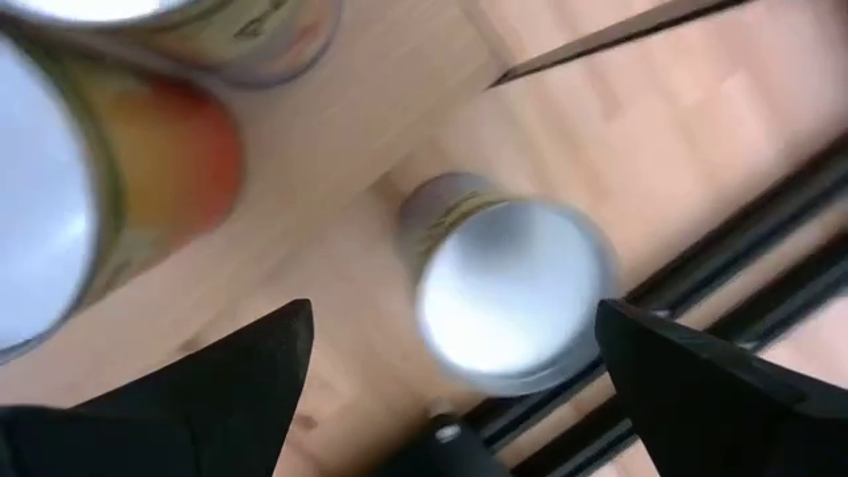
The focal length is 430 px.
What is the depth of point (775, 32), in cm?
23.1
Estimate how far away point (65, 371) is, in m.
0.175
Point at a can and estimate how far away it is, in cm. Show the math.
Position in the image: (510, 298)
Endpoints: (471, 385), (521, 198)
Size in the image = √((521 − 471)² + (385 − 198)²) = 194 px
Real size ≈ 6.4 cm
Distance from the camera = focal length × real size ÷ size in the image = 430 × 6.4 ÷ 194 = 14.2 cm
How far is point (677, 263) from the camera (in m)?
0.249
